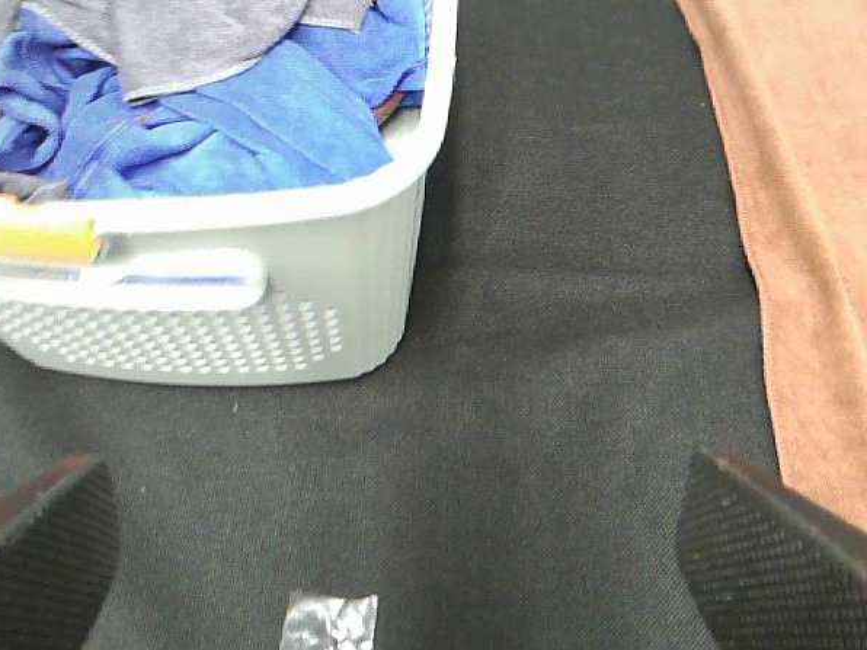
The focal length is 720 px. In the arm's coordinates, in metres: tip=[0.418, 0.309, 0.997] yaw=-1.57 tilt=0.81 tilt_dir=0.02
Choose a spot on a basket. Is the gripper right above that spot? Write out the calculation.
Basket: pixel (229, 311)
Going straight down, the gripper lands at: (397, 608)
Gap right in the picture ≈ -0.075 m
Gap up in the picture ≈ 0.115 m
Picture right, in the arm's axes = (cos(yaw), sin(yaw)) = (cos(-1.57), sin(-1.57)) = (0.001, -1.000)
Picture up, in the arm's axes = (-sin(yaw), cos(yaw)) = (1.000, 0.001)
Move = gap right * picture right + gap up * picture up = -0.075 * (0.001, -1.000) + 0.115 * (1.000, 0.001) = (0.115, 0.075) m
New position = tip + move = (0.418, 0.309) + (0.115, 0.075) = (0.533, 0.384) m
Distance to move = sqrt(0.115^2 + 0.075^2) = 0.137 m
Lined up (within 0.02 m)? 0.137 >= 0.02, so no
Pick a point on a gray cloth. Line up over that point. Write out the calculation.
Gray cloth: pixel (185, 35)
Going straight down, the gripper lands at: (397, 608)
Gap right in the picture ≈ -0.133 m
Gap up in the picture ≈ 0.327 m
Picture right, in the arm's axes = (cos(yaw), sin(yaw)) = (cos(-1.57), sin(-1.57)) = (0.001, -1.000)
Picture up, in the arm's axes = (-sin(yaw), cos(yaw)) = (1.000, 0.001)
Move = gap right * picture right + gap up * picture up = -0.133 * (0.001, -1.000) + 0.327 * (1.000, 0.001) = (0.327, 0.133) m
New position = tip + move = (0.418, 0.309) + (0.327, 0.133) = (0.745, 0.442) m
Distance to move = sqrt(0.327^2 + 0.133^2) = 0.353 m
Lined up before moving (within 0.02 m)? 0.353 >= 0.02, so no
